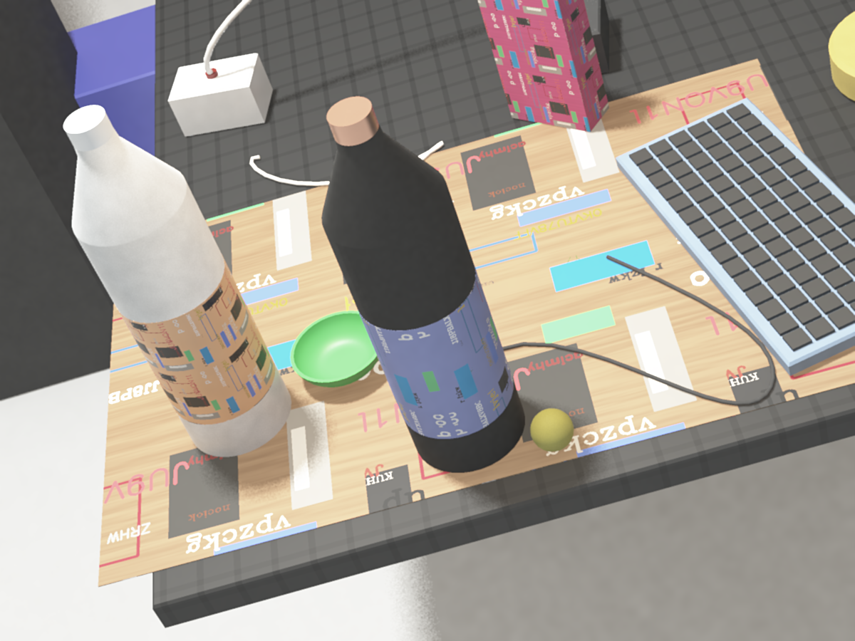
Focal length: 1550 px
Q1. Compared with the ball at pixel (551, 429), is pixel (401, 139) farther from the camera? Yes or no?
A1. yes

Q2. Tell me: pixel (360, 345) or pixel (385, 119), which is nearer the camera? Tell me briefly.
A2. Pixel (360, 345) is the nearer one.

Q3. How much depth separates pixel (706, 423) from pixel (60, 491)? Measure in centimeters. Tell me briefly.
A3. Around 136 centimetres, I think.

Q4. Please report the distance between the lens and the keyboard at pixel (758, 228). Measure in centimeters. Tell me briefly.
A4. About 124 centimetres.

